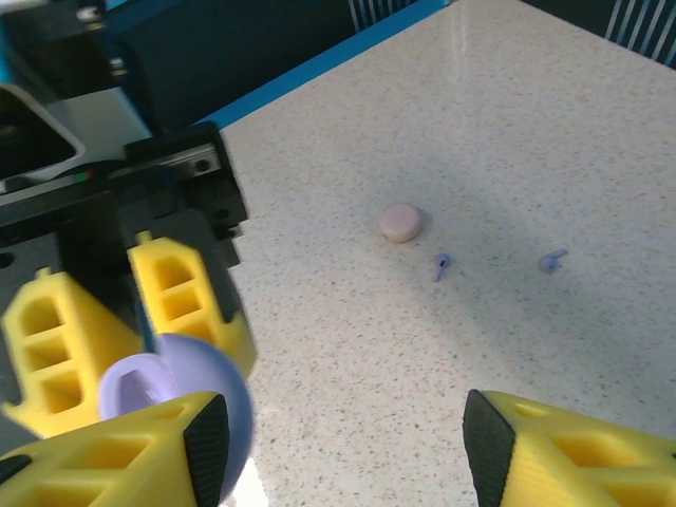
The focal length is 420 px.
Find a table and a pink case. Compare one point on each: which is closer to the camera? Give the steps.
Table: at (528, 127), depth ≈ 52.8 cm
Pink case: at (401, 222), depth ≈ 47.3 cm
Compare the depths: 47.3 < 52.8
Answer: pink case
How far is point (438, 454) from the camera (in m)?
0.353
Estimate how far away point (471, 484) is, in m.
0.335
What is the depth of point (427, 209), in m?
0.498
